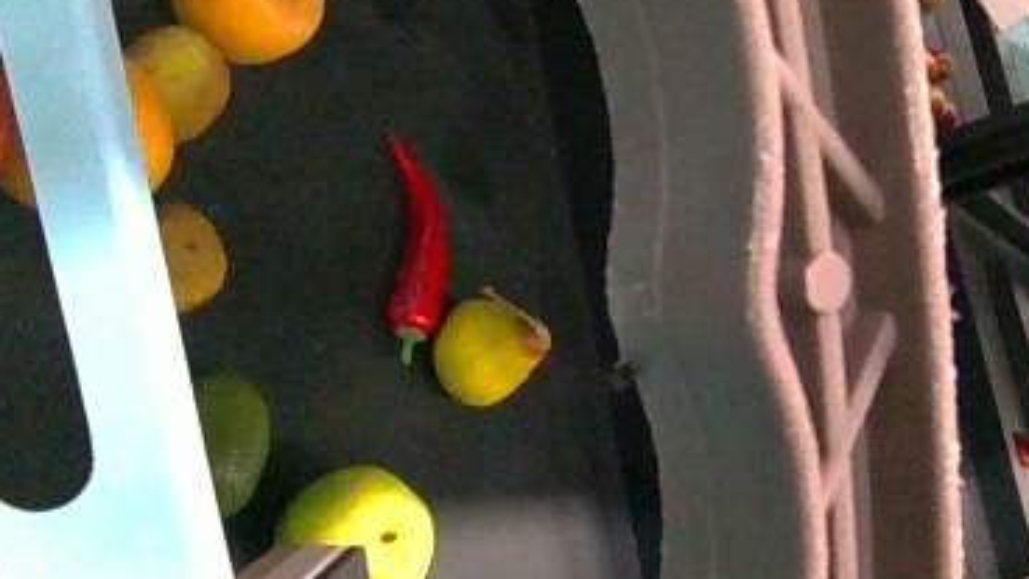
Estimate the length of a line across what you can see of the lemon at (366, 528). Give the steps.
Physical size ≈ 7.6 cm
Edges: (309, 487), (426, 573)
Size in the image = sqrt((426 - 309)^2 + (573 - 487)^2) = 145 px
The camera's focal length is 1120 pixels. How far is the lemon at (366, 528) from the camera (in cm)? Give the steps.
Distance = focal length * physical size / size in the image = 1120 * 7.6 / 145 = 58.7 cm
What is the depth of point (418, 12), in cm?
83.3
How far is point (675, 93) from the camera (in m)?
0.066
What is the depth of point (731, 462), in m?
0.066
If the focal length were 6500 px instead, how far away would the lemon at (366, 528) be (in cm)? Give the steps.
Distance = focal length * physical size / size in the image = 6500 * 7.6 / 145 = 340.7 cm
